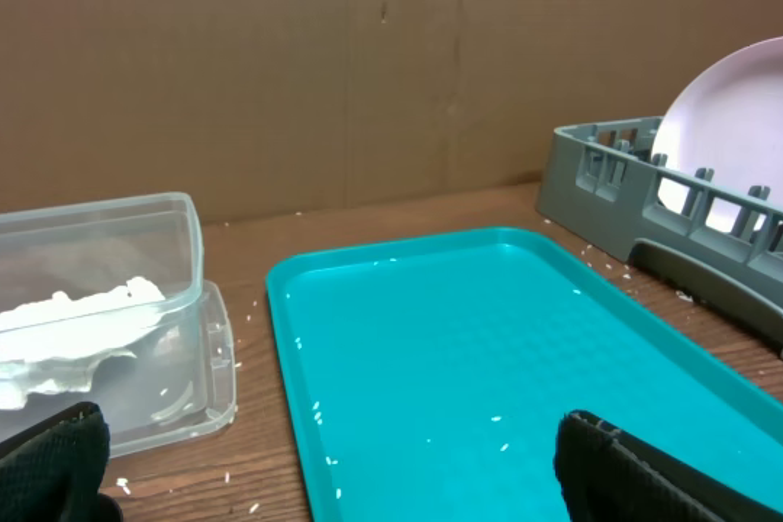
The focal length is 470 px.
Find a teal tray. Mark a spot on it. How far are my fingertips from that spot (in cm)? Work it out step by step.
Where the fingertips would meet: pixel (329, 428), depth ≈ 9.5 cm
Teal tray: pixel (456, 335), depth ≈ 39.0 cm
Ahead = object depth - fingertip depth = 39.0 - 9.5 = 29.5 cm
Right of the fingertips ≈ 10.2 cm
Down from the fingertips ≈ 2.7 cm
Total distance = √(ahead² + right² + down²) = √(29.5² + 10.2² + 2.7²) = 31.3 cm
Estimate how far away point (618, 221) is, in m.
0.498
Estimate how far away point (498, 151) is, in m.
0.660
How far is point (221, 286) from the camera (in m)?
0.473
